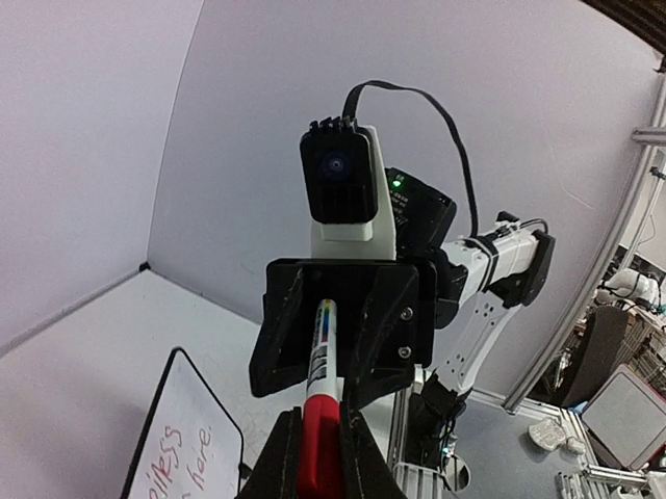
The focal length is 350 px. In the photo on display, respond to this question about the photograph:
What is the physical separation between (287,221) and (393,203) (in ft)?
1.786

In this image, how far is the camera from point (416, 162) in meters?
0.678

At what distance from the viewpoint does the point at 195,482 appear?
320 millimetres

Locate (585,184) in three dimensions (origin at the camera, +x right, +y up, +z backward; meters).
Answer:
(0.544, 0.122, -0.594)

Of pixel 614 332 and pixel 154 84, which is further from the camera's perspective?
pixel 614 332

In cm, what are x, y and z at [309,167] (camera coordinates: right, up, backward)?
(-0.7, 3.8, -17.7)

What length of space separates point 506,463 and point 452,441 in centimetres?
15.9

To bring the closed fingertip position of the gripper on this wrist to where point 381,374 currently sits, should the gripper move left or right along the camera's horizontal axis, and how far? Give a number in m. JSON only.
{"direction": "right", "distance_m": 0.028}

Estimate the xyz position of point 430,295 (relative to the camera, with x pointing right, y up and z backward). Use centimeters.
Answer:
(6.2, -3.1, -20.0)

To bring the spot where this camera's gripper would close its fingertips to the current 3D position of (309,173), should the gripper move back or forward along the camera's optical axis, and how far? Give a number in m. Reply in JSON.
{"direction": "forward", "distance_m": 0.084}

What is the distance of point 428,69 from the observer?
2.034 feet

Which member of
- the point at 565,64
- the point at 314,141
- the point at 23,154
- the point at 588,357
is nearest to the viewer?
the point at 314,141

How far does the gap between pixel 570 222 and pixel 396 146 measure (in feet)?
1.338

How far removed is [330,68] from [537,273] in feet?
1.790

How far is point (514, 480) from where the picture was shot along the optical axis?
1.791 ft

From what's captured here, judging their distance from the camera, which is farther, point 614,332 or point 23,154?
point 614,332

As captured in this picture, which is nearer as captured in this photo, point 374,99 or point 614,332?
point 374,99

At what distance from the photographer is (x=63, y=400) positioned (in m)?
0.436

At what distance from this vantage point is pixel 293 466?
6.5 centimetres

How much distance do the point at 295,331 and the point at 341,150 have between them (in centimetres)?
9.6

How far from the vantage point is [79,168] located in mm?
566

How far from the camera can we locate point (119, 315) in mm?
676

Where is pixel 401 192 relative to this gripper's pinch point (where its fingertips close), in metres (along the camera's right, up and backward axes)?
(0.057, 0.089, -0.164)

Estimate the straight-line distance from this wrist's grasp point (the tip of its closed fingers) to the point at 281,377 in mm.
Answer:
67

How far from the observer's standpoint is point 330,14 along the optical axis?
0.630 metres

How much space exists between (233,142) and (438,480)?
817 mm

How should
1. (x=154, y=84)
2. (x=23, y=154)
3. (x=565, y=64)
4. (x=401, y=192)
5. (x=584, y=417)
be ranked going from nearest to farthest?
(x=401, y=192), (x=23, y=154), (x=565, y=64), (x=154, y=84), (x=584, y=417)
